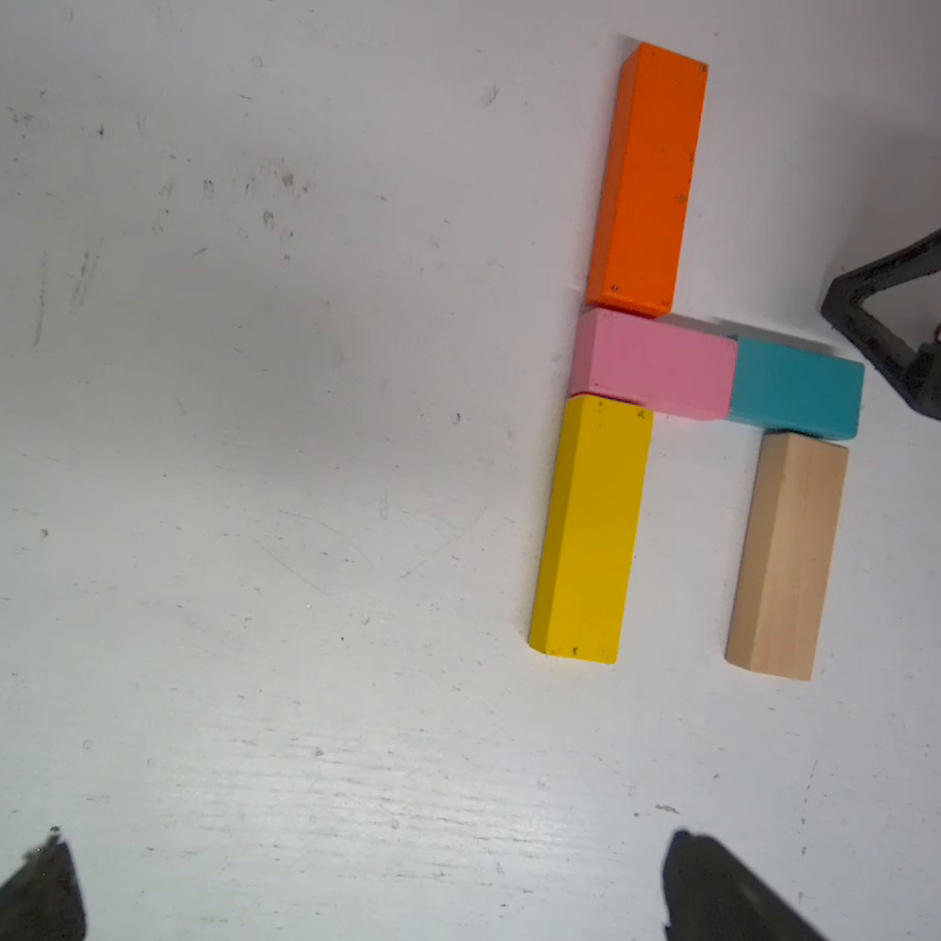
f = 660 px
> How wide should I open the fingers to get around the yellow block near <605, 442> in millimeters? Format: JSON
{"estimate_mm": 32}
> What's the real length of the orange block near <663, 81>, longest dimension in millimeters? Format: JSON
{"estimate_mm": 90}
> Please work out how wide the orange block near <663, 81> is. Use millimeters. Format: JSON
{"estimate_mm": 31}
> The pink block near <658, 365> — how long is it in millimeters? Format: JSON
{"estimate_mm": 62}
